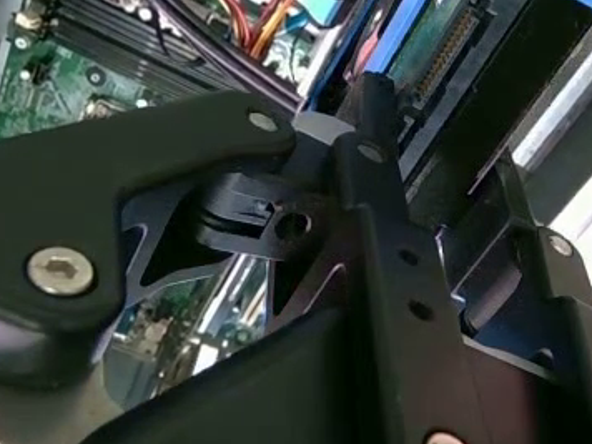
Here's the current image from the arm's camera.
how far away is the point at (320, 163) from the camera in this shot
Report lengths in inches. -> about 4.5 in
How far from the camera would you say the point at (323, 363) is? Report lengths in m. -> about 0.079 m
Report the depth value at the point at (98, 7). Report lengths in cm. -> about 36.8 cm
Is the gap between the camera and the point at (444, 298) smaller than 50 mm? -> no
